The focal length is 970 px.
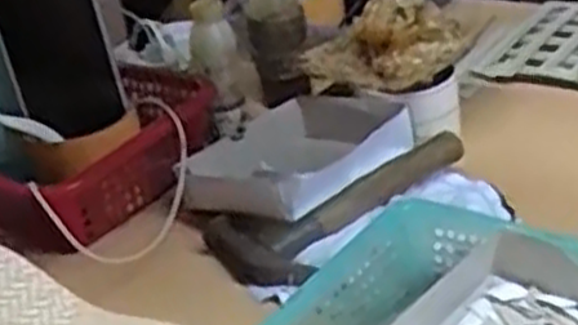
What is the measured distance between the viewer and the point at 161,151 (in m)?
0.732

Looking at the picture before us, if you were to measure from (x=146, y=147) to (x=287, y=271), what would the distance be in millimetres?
148

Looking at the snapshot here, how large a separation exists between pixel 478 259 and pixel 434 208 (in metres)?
0.046

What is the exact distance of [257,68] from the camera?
0.871 m

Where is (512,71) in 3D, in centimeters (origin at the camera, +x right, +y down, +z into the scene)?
(20.0, -8.1, 86.0)

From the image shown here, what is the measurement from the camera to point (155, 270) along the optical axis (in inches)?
28.31

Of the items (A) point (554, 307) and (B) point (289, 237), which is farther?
(B) point (289, 237)

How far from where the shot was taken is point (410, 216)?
23.68 inches

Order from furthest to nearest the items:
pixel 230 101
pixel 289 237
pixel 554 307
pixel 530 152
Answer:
pixel 230 101, pixel 530 152, pixel 289 237, pixel 554 307

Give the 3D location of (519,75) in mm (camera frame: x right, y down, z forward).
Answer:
(203, -77, 845)

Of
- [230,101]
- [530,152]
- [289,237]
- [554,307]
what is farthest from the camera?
[230,101]

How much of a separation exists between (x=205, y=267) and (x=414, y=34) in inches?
9.48

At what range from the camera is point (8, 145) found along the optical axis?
0.755 meters

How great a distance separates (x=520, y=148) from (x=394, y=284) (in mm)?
202

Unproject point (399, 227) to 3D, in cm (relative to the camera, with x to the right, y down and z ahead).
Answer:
(6.8, 4.0, 60.0)

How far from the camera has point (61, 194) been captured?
688 millimetres

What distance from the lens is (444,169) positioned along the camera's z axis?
2.385 ft

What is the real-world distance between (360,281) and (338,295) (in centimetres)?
1.9

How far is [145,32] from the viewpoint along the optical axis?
0.939 meters

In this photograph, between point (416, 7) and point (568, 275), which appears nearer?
point (568, 275)

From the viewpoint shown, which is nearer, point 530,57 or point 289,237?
point 289,237

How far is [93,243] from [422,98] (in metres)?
0.273

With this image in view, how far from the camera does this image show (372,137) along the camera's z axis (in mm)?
691
